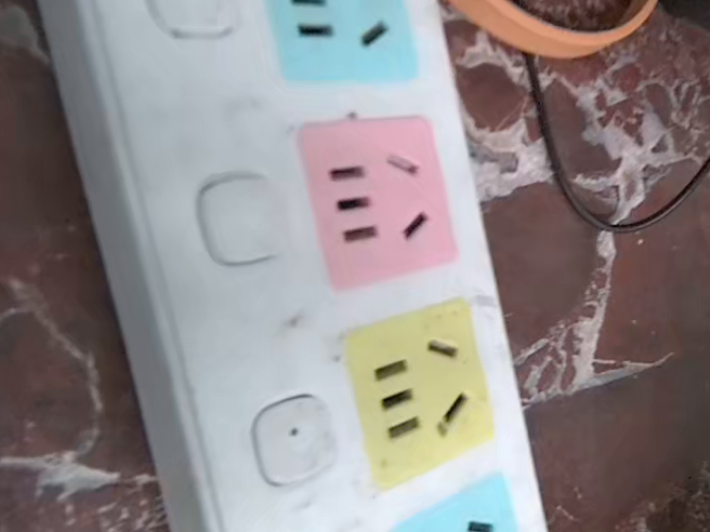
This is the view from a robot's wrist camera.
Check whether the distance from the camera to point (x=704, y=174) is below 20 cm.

No

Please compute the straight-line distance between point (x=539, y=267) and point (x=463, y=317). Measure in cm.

6 cm

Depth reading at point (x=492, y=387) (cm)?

18 cm

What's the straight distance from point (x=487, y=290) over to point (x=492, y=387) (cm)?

2 cm

